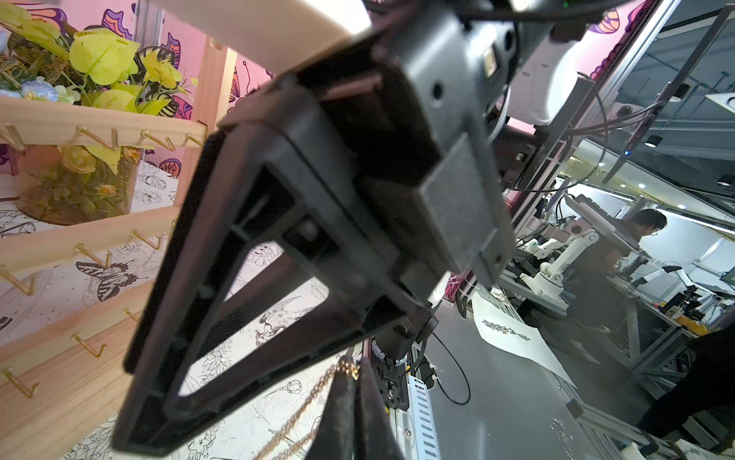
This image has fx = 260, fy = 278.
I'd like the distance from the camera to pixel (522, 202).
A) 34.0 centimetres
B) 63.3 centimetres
B
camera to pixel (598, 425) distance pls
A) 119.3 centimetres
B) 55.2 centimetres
B
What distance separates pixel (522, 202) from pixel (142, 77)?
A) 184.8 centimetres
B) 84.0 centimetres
B
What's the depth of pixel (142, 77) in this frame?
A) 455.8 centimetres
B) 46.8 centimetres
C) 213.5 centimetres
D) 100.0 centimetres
B
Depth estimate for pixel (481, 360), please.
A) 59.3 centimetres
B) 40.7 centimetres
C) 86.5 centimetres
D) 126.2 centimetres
A
